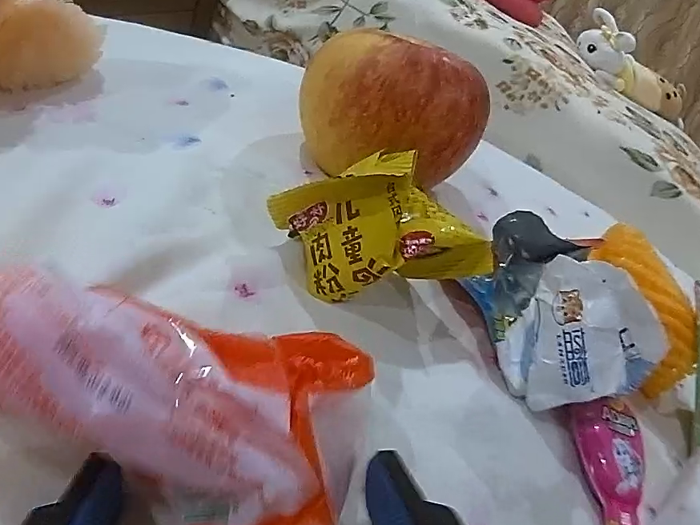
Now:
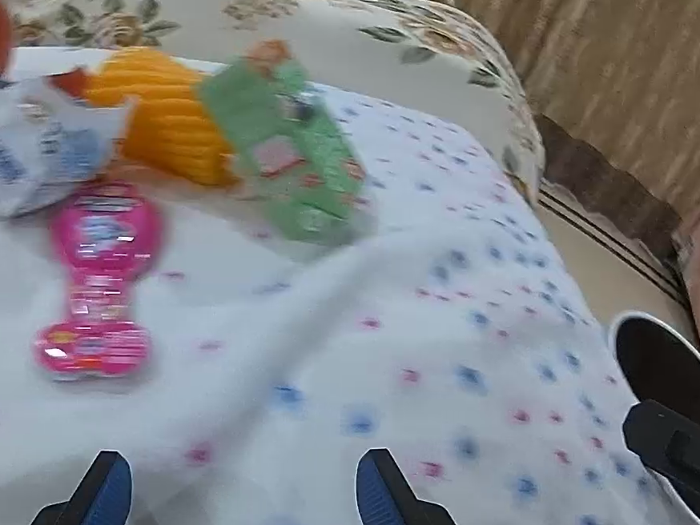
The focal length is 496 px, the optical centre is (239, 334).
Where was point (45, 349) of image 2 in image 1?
out of view
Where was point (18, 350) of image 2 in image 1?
out of view
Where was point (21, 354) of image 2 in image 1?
out of view
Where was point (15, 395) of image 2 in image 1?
out of view
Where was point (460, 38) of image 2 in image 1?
out of view
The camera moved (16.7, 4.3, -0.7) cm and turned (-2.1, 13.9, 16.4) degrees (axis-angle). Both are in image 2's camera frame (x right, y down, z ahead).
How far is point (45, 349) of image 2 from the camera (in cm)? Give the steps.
Match in image 1: out of view, so can't triangulate
Depth ~ 14.9 cm
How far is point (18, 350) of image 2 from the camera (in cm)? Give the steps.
Match in image 1: out of view, so can't triangulate
Depth ~ 15.2 cm
